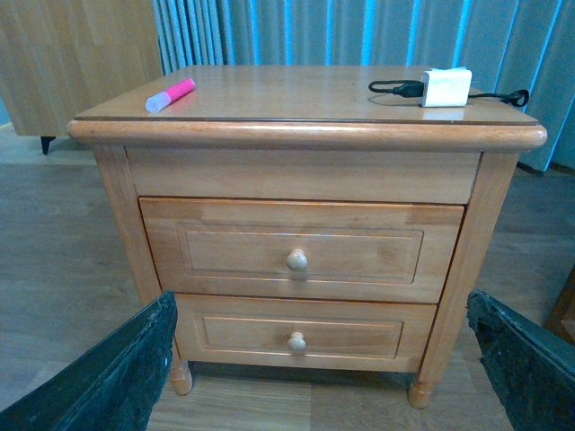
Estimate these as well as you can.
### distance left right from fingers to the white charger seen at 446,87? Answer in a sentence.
My estimate is 15.8 centimeters right.

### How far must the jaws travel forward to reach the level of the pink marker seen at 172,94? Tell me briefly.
Around 35.6 centimeters forward.

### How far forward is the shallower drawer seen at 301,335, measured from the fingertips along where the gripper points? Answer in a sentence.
The shallower drawer seen at 301,335 is 28.7 centimeters ahead.

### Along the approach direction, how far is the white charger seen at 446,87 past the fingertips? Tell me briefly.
Something like 31.9 centimeters.

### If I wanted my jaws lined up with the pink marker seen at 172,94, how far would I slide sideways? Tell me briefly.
For the pink marker seen at 172,94: 14.4 centimeters left.

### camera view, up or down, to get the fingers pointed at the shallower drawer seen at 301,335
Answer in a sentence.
Move the hand down.

